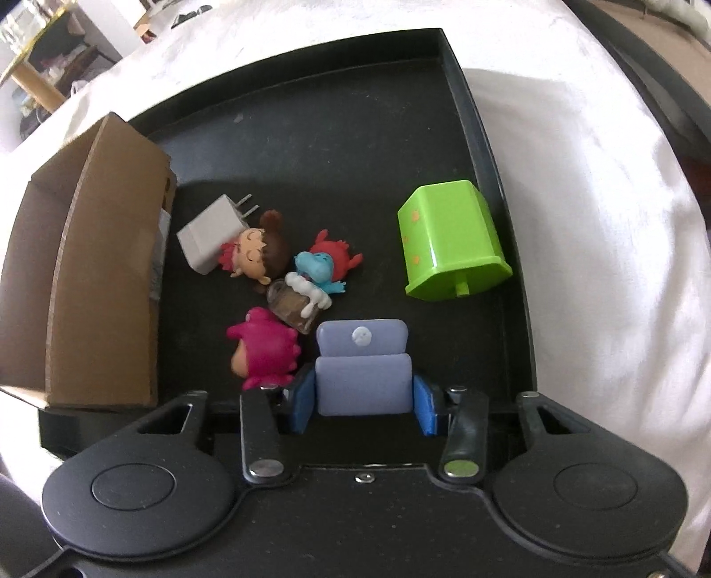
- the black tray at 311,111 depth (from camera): 24 centimeters
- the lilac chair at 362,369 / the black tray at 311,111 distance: 22 centimeters
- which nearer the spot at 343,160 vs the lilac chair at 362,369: The lilac chair at 362,369
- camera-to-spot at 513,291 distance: 16 centimeters
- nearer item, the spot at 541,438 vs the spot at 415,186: The spot at 541,438
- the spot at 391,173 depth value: 22 centimeters
